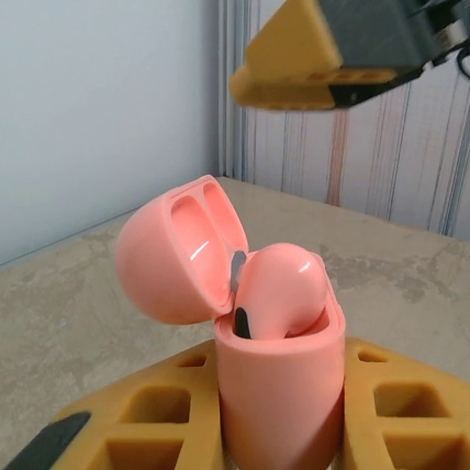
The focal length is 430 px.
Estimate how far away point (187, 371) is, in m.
0.074
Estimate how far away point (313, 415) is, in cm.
6.3
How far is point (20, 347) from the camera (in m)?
0.424
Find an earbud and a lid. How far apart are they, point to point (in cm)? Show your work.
Earbud: at (282, 282), depth ≈ 6.8 cm
Lid: at (201, 234), depth ≈ 7.9 cm
Offset across the image ≈ 1.6 cm
Depth offset = 7.9 − 6.8 = 1.1 cm
Distance = √(offset across the image² + depth offset²) = √(1.6² + 1.1²) = 1.9 cm
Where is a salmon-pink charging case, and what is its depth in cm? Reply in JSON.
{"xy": [279, 384], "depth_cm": 6.0}
